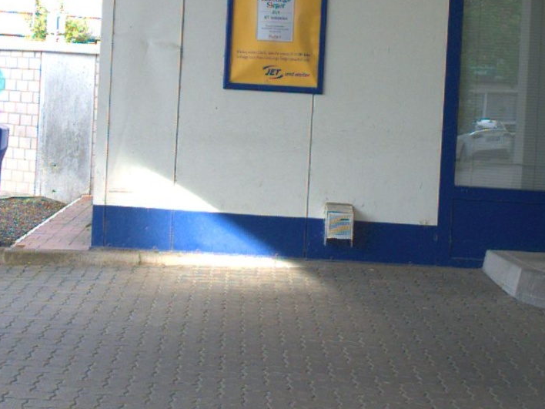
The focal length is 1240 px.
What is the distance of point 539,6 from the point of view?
367 inches

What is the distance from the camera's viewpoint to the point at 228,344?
6944 mm

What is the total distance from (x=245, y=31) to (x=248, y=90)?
42 cm

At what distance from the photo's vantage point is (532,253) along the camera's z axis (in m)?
9.23

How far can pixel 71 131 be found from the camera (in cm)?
1402

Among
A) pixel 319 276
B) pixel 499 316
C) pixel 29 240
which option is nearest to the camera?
pixel 499 316

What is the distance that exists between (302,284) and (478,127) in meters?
1.86

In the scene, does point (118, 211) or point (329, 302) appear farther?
point (118, 211)

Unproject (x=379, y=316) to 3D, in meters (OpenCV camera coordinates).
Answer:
(0.66, 0.65, 7.72)

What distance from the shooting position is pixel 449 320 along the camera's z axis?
766cm

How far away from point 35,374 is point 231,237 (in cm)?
326

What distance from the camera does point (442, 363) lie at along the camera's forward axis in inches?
261

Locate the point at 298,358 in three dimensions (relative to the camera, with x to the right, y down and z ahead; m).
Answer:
(0.14, 0.78, 6.68)

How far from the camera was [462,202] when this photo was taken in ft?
30.7

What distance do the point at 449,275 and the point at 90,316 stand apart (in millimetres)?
2936

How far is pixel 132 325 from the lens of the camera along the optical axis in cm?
729

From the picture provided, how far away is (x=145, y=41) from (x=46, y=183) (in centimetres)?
523

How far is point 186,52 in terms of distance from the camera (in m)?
9.15

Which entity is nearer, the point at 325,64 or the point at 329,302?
the point at 329,302

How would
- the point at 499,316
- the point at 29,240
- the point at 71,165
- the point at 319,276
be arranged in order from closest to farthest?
1. the point at 499,316
2. the point at 319,276
3. the point at 29,240
4. the point at 71,165

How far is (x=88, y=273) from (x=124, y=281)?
372 millimetres

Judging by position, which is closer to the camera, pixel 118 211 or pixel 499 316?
pixel 499 316

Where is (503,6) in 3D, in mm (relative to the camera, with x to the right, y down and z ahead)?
(1740, -1418, 9338)
